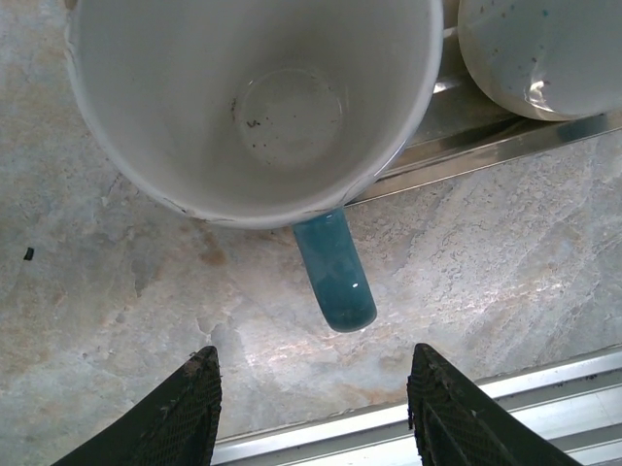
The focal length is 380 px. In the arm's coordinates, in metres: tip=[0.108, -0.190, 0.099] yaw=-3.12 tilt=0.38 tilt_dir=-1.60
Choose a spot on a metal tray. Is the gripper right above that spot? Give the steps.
Metal tray: at (504, 147)
Spot straight below the gripper: (310, 282)
Offset right in the picture: about 0.089 m
Offset up in the picture: about 0.064 m
Picture right, in the arm's axes = (cos(yaw), sin(yaw)) = (cos(-3.12), sin(-3.12)) = (-1.000, -0.022)
Picture up, in the arm's axes = (-sin(yaw), cos(yaw)) = (0.022, -1.000)
Move = offset right * picture right + offset up * picture up = 0.089 * (-1.000, -0.022) + 0.064 * (0.022, -1.000) = (-0.088, -0.066) m
Target = tip + move = (0.108, -0.190) + (-0.088, -0.066) = (0.020, -0.256) m
Distance to move = sqrt((-0.088)^2 + (-0.066)^2) = 0.110 m
Lined up (within 0.02 m)? 0.110 >= 0.02, so no
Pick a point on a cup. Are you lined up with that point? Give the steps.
Cup: at (261, 108)
Spot straight below the gripper: (310, 282)
Offset right in the picture: about -0.022 m
Offset up in the picture: about 0.085 m
Picture right, in the arm's axes = (cos(yaw), sin(yaw)) = (cos(-3.12), sin(-3.12)) = (-1.000, -0.022)
Picture up, in the arm's axes = (-sin(yaw), cos(yaw)) = (0.022, -1.000)
Move = offset right * picture right + offset up * picture up = -0.022 * (-1.000, -0.022) + 0.085 * (0.022, -1.000) = (0.024, -0.085) m
Target = tip + move = (0.108, -0.190) + (0.024, -0.085) = (0.132, -0.275) m
Distance to move = sqrt(0.024^2 + (-0.085)^2) = 0.088 m
Lined up (within 0.02 m)? 0.088 >= 0.02, so no
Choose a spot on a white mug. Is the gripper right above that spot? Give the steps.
White mug: at (545, 49)
Spot straight below the gripper: (310, 282)
Offset right in the picture: about 0.077 m
Offset up in the picture: about 0.089 m
Picture right, in the arm's axes = (cos(yaw), sin(yaw)) = (cos(-3.12), sin(-3.12)) = (-1.000, -0.022)
Picture up, in the arm's axes = (-sin(yaw), cos(yaw)) = (0.022, -1.000)
Move = offset right * picture right + offset up * picture up = 0.077 * (-1.000, -0.022) + 0.089 * (0.022, -1.000) = (-0.075, -0.091) m
Target = tip + move = (0.108, -0.190) + (-0.075, -0.091) = (0.033, -0.281) m
Distance to move = sqrt((-0.075)^2 + (-0.091)^2) = 0.118 m
Lined up (within 0.02 m)? 0.118 >= 0.02, so no
